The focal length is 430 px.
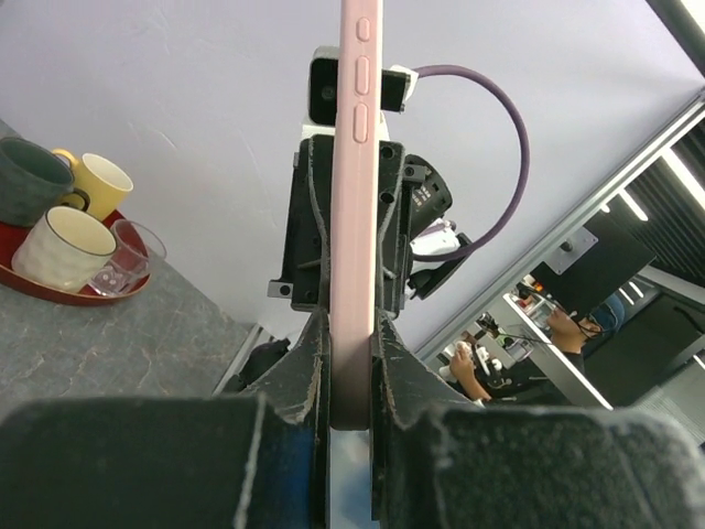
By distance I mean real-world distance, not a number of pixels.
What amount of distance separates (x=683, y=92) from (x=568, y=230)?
0.315m

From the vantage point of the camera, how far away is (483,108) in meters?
0.781

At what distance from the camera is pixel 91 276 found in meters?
0.551

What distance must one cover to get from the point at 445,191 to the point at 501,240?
0.553 meters

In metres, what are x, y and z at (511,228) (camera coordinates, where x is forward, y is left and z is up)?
(0.843, -0.299, 0.073)

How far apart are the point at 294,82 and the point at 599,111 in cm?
56.2

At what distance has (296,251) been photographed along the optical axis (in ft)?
0.796

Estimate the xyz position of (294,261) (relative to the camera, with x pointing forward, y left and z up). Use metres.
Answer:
(0.251, 0.037, 0.003)

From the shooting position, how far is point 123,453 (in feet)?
0.106

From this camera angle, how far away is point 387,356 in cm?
10.4

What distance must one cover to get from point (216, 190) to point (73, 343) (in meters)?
0.398

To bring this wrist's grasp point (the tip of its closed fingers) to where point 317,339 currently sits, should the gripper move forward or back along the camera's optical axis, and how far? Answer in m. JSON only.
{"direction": "back", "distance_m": 0.032}

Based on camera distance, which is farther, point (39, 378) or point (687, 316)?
point (687, 316)

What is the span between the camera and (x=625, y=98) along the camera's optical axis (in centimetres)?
78.0

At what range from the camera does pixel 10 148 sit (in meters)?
0.560

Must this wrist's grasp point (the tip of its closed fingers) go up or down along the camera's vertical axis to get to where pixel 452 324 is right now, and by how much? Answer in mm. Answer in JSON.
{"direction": "down", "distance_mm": 101}

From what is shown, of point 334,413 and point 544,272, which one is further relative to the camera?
point 544,272

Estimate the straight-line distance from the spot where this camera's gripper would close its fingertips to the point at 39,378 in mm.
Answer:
461

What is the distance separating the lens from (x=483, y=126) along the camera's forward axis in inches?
31.11

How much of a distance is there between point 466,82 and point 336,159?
739 millimetres

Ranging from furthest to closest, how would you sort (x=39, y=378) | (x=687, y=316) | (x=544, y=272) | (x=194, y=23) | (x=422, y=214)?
(x=687, y=316)
(x=544, y=272)
(x=194, y=23)
(x=39, y=378)
(x=422, y=214)

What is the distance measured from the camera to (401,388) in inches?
3.36

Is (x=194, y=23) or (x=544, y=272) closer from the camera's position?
(x=194, y=23)

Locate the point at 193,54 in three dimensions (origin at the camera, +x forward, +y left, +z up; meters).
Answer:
(0.766, 0.297, 0.379)

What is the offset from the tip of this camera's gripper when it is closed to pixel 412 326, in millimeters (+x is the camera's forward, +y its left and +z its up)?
(748, -113, -107)

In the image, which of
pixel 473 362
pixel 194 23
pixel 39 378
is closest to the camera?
pixel 39 378

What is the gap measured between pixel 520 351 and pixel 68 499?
3.665ft
